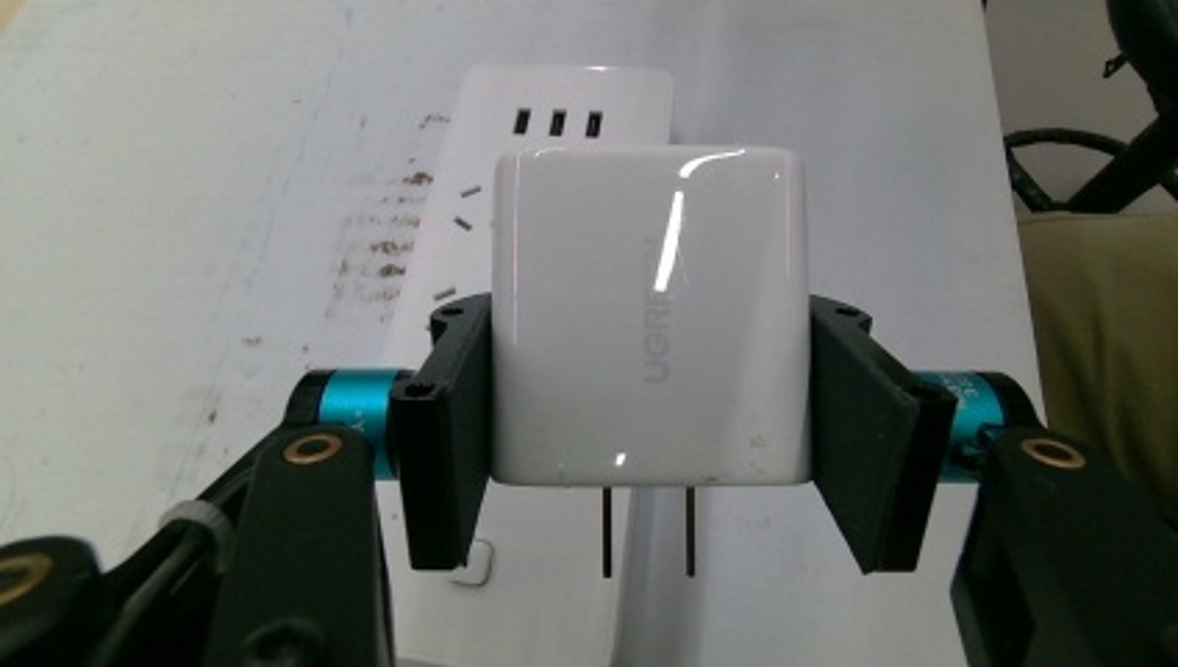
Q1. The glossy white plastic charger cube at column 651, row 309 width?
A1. Around 0.042 m, I'd say.

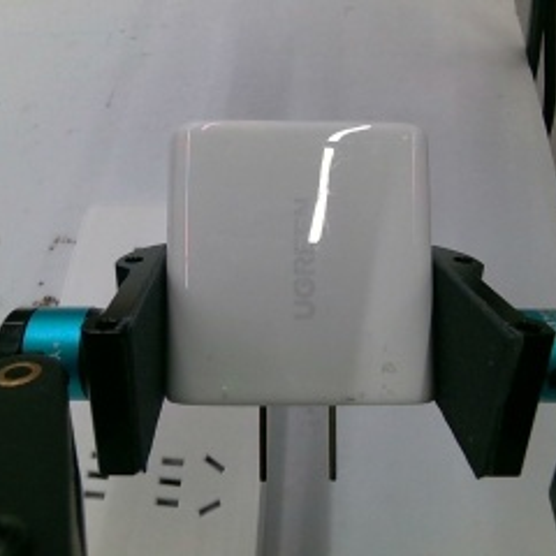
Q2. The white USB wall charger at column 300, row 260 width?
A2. Around 0.042 m, I'd say.

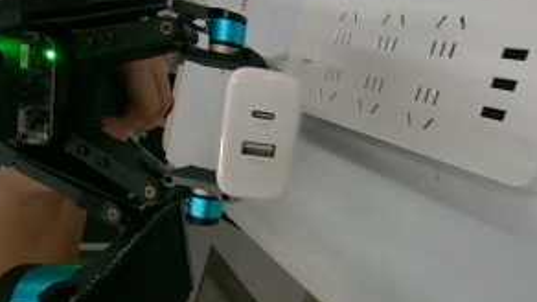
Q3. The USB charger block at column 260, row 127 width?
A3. Around 0.025 m, I'd say.

